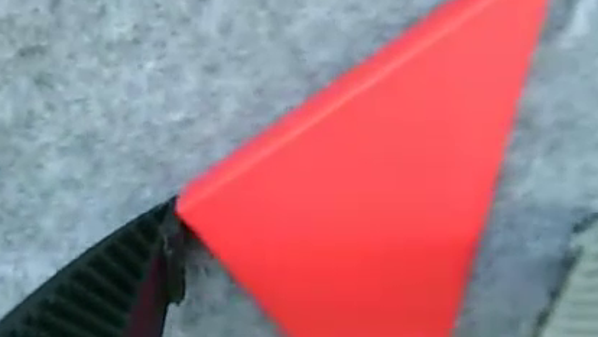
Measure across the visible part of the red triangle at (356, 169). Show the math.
Actual size: about 3.8 cm
Edge pixels: (252, 139), (488, 207)
Size in the image = sqrt((488 - 252)^2 + (207 - 139)^2) = 246 px
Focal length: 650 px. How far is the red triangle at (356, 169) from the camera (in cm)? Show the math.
Distance = focal length * actual size / size in the image = 650 * 3.8 / 246 = 10.0 cm
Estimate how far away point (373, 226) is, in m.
0.10
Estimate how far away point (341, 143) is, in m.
0.10
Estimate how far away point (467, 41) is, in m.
0.09
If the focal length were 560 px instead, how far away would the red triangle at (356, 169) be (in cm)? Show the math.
Distance = focal length * actual size / size in the image = 560 * 3.8 / 246 = 8.7 cm
